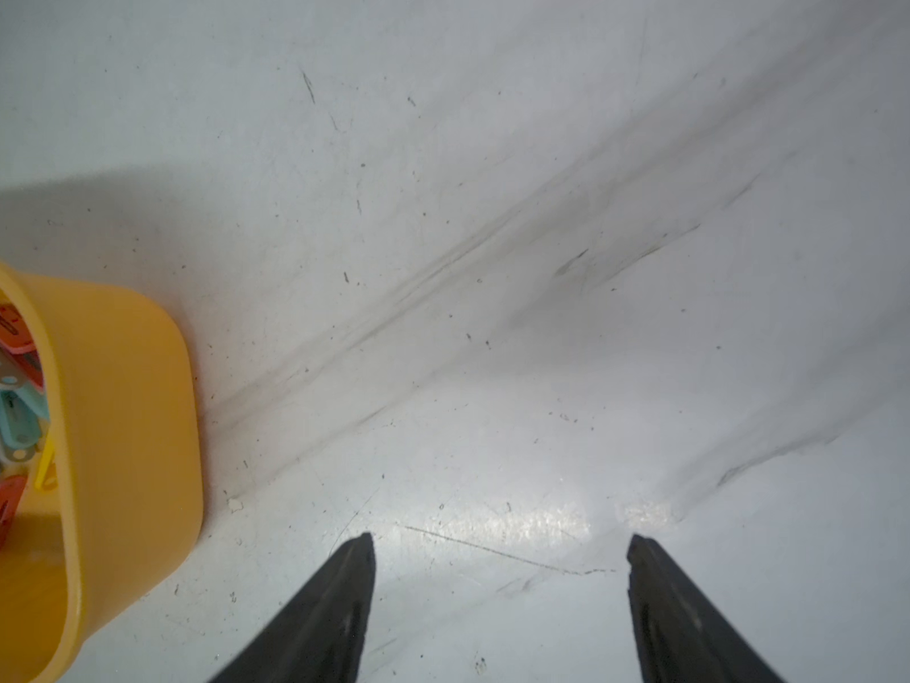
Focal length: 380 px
- How far forward is the yellow box at <103, 534>, measured from the fingertips along where the gripper points?
Options: 68 mm | 36 mm
- 36 mm
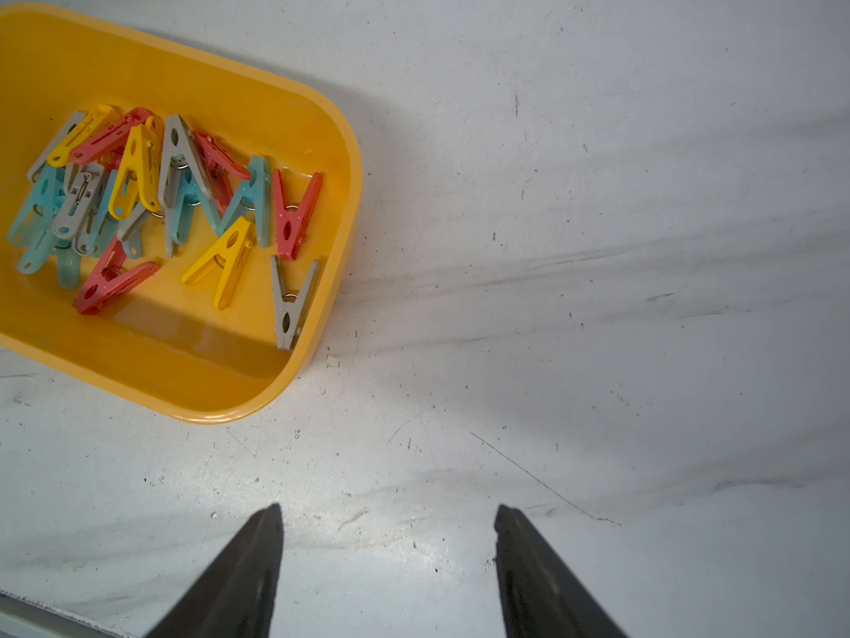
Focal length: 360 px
- How far forward is the yellow box at <192, 359>, measured from the fingertips along where the gripper points?
Options: 63 mm | 135 mm
- 135 mm
